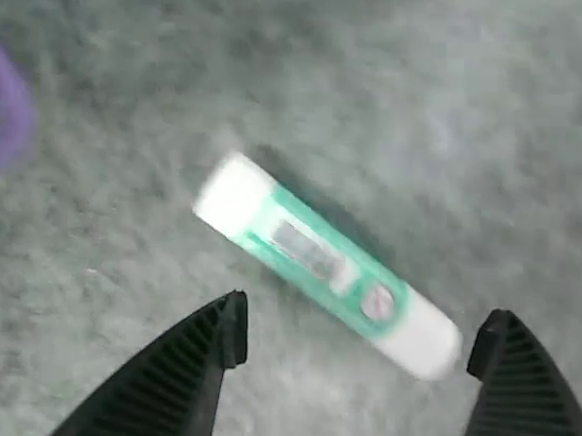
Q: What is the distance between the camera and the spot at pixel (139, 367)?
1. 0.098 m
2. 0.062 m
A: 1
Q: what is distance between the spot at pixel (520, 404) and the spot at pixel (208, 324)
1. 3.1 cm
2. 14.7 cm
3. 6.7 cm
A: 3
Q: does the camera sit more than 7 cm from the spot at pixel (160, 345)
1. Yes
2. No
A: 1
